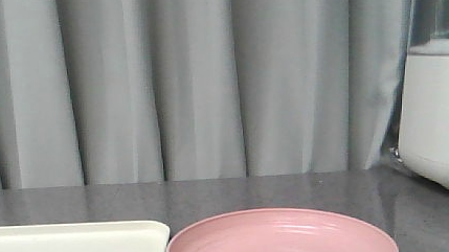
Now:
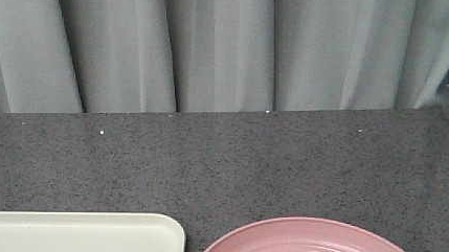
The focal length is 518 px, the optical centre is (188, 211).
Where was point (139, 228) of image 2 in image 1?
[130, 232]
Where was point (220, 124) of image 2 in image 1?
[201, 185]
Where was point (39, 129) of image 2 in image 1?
[45, 194]
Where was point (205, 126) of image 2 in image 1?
[189, 186]
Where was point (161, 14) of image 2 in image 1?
[150, 97]
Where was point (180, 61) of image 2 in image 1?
[166, 137]
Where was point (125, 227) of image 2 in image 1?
[118, 232]
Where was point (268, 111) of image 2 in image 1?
[242, 176]
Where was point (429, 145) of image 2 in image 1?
[379, 185]
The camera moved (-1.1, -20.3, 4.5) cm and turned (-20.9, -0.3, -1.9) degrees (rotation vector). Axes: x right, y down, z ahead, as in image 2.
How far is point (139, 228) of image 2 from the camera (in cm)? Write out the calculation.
Match in image 1: (130, 232)
Lens distortion: small
Corrected for the turn = (130, 232) rotated by (20.9, 0.3, 1.9) degrees = (132, 35)
Disparity in y = 35 − 228 = -193 px
Pixels from centre = 35 − 211 = -176 px
Depth = (focal length × move down − pixels from centre × move ahead) ÷ disparity = (518 × (-20.3) − (-176) × 4.5) ÷ (-193) = (-10515.4 − (-792)) ÷ (-193) = -9723.4 ÷ (-193) = 50.4 cm
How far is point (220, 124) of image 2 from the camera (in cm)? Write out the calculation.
Match in image 1: (201, 185)
Lens distortion: small
Corrected for the turn = (201, 185) rotated by (20.9, 0.3, 1.9) degrees = (209, -17)
Disparity in y = -17 − 124 = -141 px
Pixels from centre = -17 − 211 = -228 px
Depth = (focal length × move down − pixels from centre × move ahead) ÷ disparity = (518 × (-20.3) − (-228) × 4.5) ÷ (-141) = (-10515.4 − (-1026)) ÷ (-141) = -9489.4 ÷ (-141) = 67.3 cm
